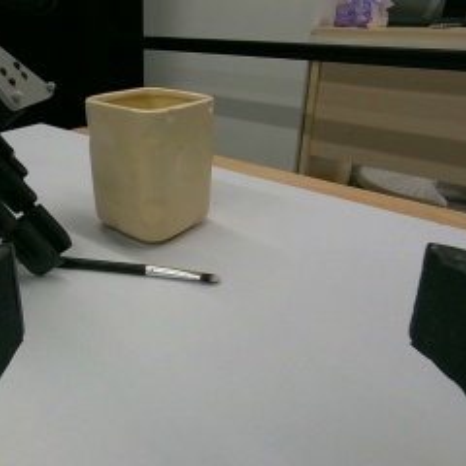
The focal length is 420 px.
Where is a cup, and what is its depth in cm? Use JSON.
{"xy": [152, 123], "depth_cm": 29.2}
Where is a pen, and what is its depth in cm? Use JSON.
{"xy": [74, 263], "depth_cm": 31.4}
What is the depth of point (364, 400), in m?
0.206
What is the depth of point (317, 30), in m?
1.320
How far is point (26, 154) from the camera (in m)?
0.569
